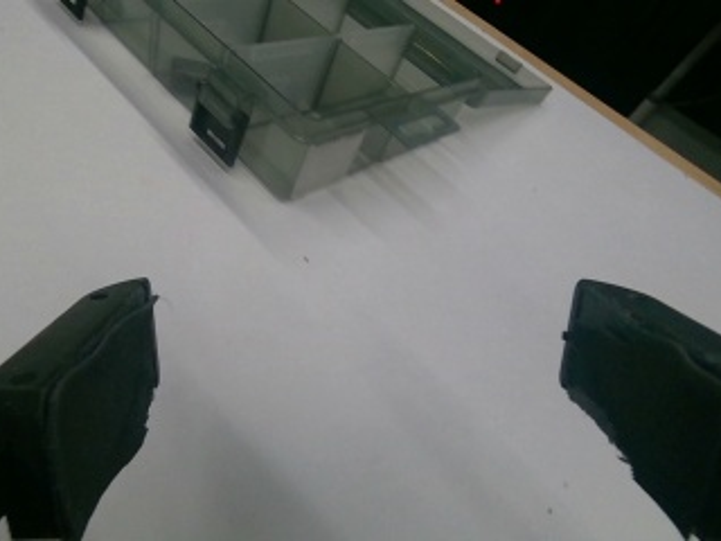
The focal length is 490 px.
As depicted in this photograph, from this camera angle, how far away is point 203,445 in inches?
5.09

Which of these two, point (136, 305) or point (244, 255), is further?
point (244, 255)

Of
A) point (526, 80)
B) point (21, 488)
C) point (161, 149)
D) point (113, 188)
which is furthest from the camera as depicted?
point (526, 80)

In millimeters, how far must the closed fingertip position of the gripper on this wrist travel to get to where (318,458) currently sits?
56

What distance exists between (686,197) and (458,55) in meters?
0.22

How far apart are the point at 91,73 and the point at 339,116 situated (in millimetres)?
120

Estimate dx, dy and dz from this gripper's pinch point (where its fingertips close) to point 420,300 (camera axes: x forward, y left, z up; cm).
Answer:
(8.4, -2.4, -0.6)

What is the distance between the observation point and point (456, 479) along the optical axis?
0.506 ft

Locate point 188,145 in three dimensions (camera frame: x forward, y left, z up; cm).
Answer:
(20.2, 7.3, 5.3)

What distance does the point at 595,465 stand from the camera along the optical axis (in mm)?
180

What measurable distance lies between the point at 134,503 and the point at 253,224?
10.6 centimetres

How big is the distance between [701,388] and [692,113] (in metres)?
1.72

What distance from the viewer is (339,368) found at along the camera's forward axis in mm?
162

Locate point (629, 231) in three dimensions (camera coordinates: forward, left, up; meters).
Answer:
(0.301, -0.157, 0.023)

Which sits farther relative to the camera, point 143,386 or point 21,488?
point 143,386

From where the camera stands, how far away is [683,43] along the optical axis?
1.41 meters

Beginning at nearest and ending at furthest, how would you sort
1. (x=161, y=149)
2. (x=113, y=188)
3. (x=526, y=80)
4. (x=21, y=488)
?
(x=21, y=488) → (x=113, y=188) → (x=161, y=149) → (x=526, y=80)

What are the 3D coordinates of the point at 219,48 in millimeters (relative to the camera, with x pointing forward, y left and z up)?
(181, 54, 84)

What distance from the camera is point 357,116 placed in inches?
7.38

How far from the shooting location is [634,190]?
1.119ft

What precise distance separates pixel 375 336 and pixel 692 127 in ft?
5.44

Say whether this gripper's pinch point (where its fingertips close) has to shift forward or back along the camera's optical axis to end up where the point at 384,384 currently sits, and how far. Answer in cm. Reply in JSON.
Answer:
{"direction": "forward", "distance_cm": 5.3}

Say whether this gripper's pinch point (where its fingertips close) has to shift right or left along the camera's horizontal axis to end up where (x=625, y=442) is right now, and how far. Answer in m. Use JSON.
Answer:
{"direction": "right", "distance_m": 0.043}

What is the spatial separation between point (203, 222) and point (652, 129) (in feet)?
5.40

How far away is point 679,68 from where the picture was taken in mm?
1403

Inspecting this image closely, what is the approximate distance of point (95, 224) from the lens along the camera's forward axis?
15.9 centimetres

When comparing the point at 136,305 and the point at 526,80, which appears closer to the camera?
the point at 136,305
